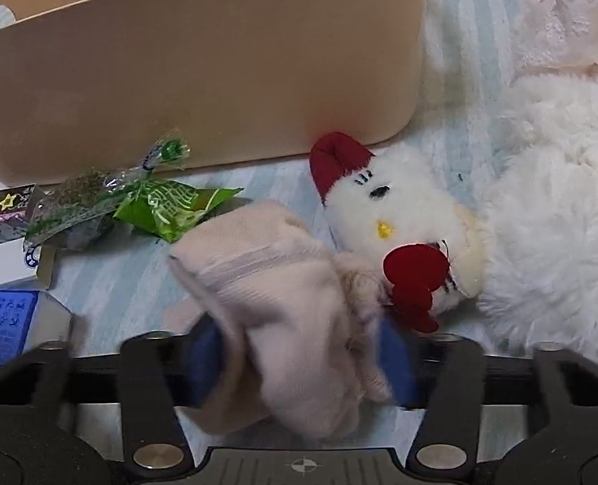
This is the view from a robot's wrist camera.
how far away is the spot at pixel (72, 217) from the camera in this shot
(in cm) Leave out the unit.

20.8

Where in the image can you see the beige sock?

(279, 301)

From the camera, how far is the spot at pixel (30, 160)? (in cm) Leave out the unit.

23.9

